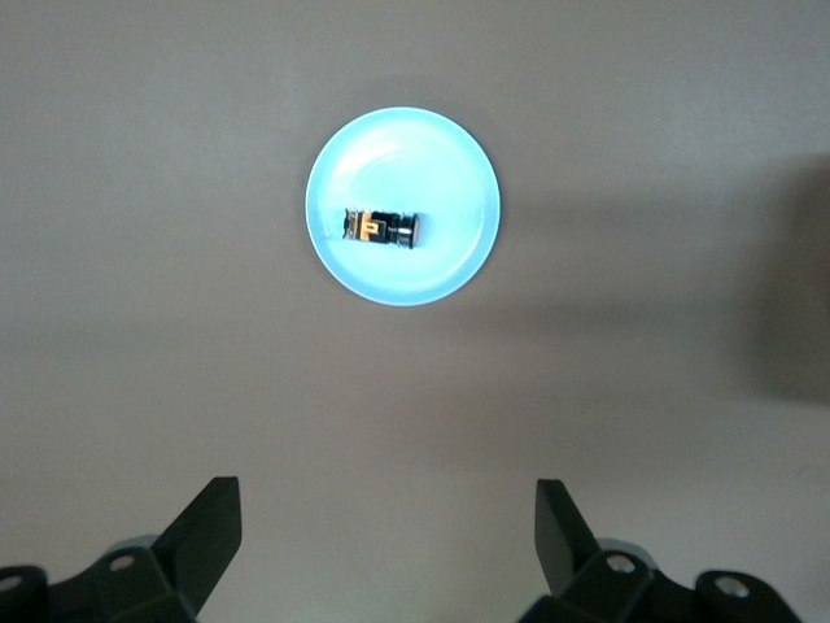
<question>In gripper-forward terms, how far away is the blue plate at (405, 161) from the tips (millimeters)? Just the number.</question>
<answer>335</answer>
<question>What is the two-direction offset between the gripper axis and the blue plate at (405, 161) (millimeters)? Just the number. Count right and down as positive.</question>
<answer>[-4, -183]</answer>
